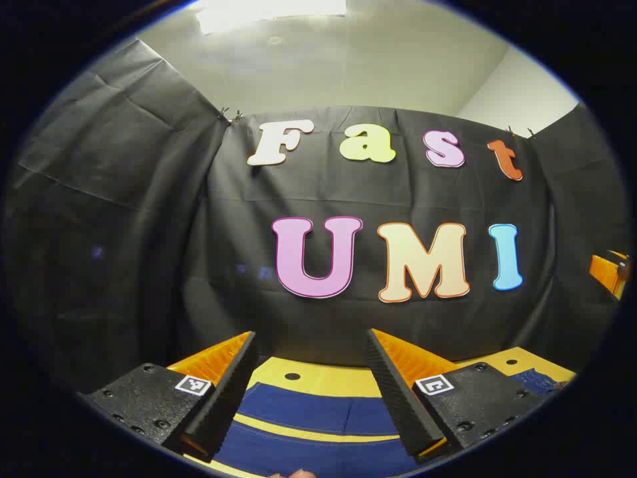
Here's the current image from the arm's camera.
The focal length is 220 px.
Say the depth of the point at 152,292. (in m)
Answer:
0.61m
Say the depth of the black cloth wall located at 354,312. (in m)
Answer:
0.65m
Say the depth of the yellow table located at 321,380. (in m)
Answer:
0.57m
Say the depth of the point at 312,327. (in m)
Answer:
0.67m
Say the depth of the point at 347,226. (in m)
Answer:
0.71m
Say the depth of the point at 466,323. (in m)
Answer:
0.60m
